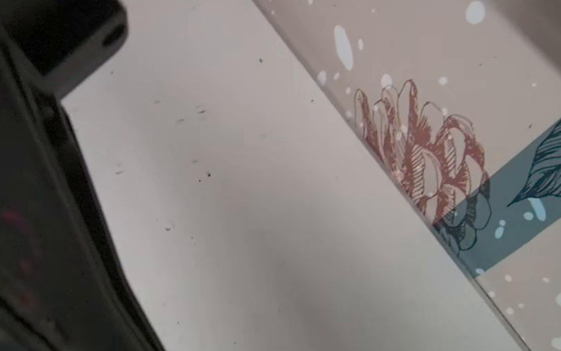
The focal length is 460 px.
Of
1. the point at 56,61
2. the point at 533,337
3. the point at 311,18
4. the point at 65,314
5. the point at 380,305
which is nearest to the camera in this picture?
the point at 65,314

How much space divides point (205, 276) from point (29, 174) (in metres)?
0.448

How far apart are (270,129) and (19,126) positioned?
2.000ft

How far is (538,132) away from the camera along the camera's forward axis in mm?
597

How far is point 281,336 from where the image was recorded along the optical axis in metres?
0.488

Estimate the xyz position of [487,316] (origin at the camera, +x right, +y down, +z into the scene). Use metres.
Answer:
(0.260, 0.173, 0.623)

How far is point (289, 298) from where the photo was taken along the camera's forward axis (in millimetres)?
518

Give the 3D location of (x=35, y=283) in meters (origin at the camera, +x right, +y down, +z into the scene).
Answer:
(-0.034, 0.014, 0.059)

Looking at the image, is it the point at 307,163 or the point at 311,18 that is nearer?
the point at 307,163

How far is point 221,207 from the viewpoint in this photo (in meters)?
0.552

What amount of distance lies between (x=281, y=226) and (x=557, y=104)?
333 mm

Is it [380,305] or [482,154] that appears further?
[482,154]

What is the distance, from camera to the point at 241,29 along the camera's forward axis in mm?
769

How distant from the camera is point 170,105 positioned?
61.3 centimetres

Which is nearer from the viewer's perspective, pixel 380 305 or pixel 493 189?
pixel 380 305

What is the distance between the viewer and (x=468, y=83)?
25.27 inches

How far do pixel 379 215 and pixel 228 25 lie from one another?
36.7 cm

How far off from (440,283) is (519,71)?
0.254m

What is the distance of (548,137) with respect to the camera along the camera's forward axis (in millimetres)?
592

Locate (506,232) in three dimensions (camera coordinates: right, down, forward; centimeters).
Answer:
(28.7, 7.3, 64.5)

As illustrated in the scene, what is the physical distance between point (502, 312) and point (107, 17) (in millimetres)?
687

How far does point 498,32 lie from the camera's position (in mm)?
606

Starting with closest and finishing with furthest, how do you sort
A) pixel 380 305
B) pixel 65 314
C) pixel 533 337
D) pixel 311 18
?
pixel 65 314
pixel 380 305
pixel 533 337
pixel 311 18
